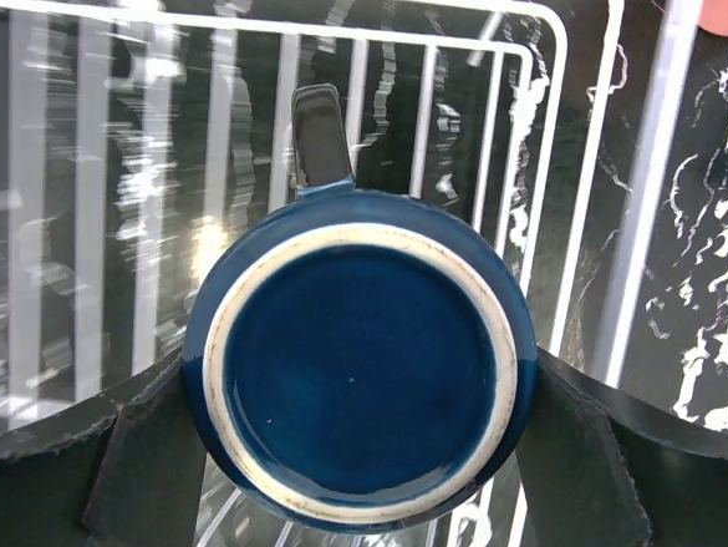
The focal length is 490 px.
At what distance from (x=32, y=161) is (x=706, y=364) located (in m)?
0.36

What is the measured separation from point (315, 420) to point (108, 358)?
0.639 ft

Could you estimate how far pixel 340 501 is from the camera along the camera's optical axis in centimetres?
11.3

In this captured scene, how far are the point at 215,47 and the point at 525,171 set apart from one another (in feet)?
0.53

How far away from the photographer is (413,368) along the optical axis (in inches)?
4.37

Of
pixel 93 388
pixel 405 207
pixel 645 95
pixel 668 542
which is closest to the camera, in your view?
pixel 668 542

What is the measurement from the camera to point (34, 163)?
0.25 m

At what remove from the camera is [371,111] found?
23.7 cm

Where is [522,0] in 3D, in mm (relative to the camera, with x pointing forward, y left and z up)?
(228, -74, 127)

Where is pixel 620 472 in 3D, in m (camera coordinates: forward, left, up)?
(0.075, -0.041, -0.032)

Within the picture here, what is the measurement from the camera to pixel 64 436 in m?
0.07

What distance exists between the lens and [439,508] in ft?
0.37

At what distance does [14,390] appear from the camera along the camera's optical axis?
26.4 centimetres

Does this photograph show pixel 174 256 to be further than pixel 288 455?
Yes

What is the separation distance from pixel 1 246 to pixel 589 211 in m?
0.30

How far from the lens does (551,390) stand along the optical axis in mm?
105

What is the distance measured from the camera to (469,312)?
0.11m

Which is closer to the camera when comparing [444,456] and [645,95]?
[444,456]

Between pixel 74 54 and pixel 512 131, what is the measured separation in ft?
0.71

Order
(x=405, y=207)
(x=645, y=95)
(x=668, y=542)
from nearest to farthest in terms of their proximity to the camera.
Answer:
(x=668, y=542) < (x=405, y=207) < (x=645, y=95)

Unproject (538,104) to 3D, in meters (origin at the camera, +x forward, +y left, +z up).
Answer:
(0.234, -0.084, 0.081)

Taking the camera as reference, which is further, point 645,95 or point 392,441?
point 645,95

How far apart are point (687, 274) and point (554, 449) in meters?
0.19
